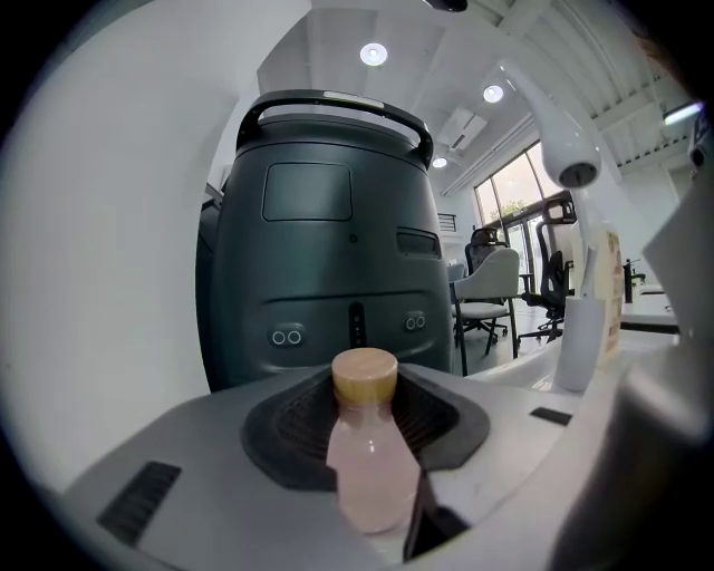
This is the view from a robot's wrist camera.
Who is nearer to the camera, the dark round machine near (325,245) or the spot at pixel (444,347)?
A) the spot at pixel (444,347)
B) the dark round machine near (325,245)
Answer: B)
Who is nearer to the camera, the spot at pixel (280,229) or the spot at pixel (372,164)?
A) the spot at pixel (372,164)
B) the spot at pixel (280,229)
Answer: B)
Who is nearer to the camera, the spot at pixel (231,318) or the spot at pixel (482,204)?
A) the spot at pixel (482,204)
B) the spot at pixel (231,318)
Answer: B)
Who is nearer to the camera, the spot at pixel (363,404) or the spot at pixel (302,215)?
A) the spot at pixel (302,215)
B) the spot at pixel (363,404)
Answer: B)
